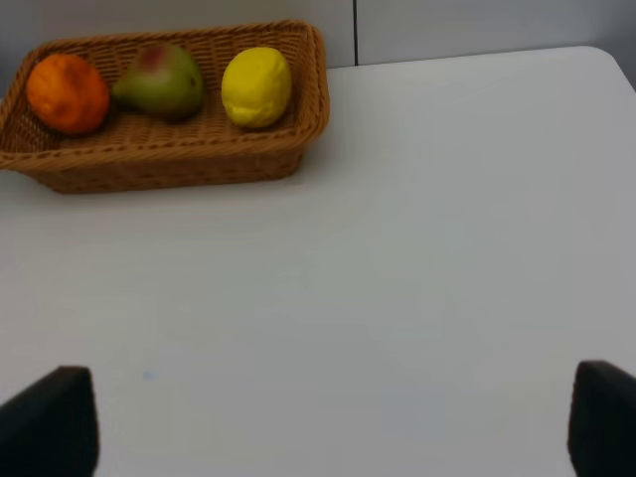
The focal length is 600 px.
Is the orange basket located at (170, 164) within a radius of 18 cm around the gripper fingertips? No.
